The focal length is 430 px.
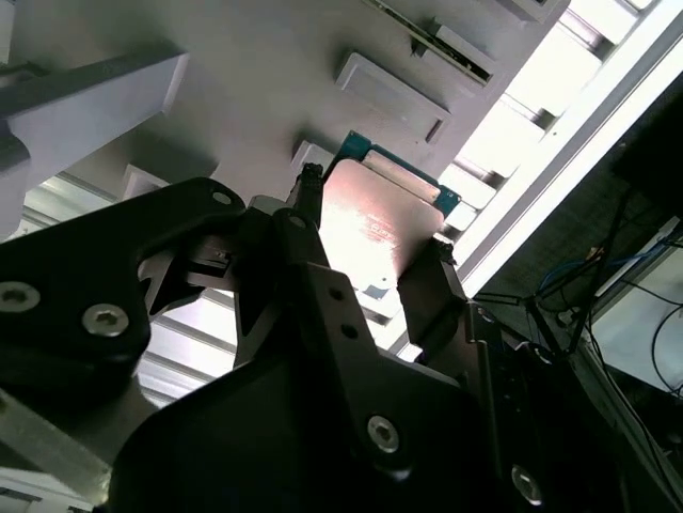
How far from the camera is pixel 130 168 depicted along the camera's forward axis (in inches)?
7.55

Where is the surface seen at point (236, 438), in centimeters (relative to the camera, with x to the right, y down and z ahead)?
(-1.5, 2.6, 6.0)

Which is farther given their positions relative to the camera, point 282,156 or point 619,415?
point 619,415

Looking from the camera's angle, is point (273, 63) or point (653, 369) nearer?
point (273, 63)

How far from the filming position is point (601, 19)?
19.7cm

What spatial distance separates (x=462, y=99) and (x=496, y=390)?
0.540 feet

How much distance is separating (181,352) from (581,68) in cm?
31.0

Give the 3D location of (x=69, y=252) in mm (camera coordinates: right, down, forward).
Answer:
(-46, 0, 72)

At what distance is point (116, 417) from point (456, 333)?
8.2 centimetres

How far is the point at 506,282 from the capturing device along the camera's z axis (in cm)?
129.2

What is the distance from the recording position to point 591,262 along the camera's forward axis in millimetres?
1099

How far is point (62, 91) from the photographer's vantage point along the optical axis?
0.399 ft

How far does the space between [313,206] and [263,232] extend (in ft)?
0.067

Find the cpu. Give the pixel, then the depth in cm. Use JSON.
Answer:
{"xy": [377, 230], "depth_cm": 14.6}

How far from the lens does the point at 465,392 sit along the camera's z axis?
3.50 inches

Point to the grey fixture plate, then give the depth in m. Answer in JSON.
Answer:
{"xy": [268, 74], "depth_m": 0.206}

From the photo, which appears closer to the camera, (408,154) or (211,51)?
(211,51)

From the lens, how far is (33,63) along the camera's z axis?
0.207 m

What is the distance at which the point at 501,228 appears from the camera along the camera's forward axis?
0.257 metres
